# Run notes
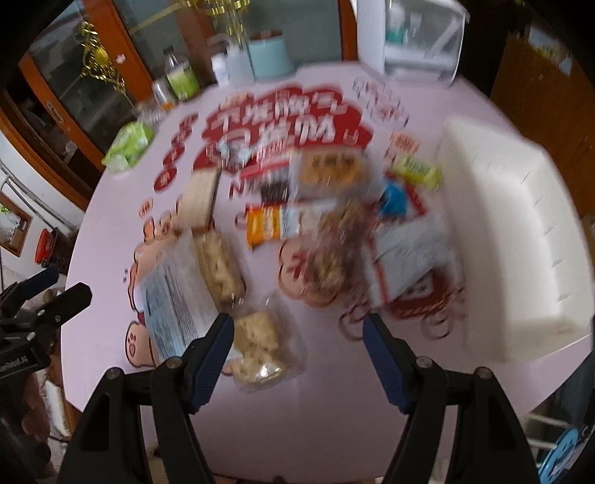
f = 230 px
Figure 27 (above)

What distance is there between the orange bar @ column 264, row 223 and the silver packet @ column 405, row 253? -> 6.4 inches
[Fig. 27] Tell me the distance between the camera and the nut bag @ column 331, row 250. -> 9.1 inches
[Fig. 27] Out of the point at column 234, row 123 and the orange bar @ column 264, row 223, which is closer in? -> the orange bar @ column 264, row 223
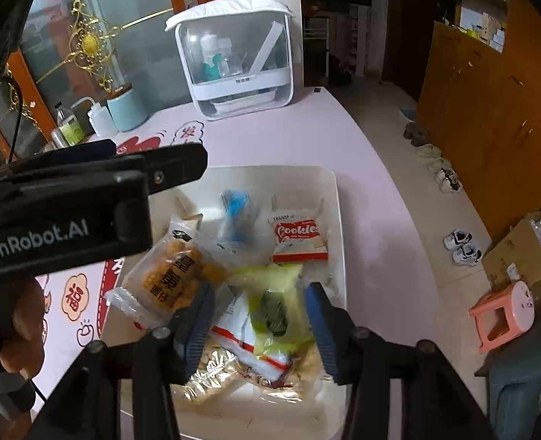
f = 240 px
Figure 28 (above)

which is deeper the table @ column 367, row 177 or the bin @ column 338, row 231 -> the table
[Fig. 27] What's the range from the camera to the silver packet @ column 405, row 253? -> 7.8 inches
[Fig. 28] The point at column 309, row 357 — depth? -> 8.3 inches
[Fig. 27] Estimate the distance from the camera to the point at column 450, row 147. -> 8.9 inches
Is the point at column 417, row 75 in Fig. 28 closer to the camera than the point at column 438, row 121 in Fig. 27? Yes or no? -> no
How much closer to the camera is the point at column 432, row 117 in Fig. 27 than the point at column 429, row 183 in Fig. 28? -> 40.2 inches
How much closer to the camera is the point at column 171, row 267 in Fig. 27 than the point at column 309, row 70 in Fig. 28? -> 74.4 inches
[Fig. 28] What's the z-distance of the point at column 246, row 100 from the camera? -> 20.8 inches
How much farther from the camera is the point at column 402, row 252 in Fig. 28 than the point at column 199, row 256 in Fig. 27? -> 2.7 inches
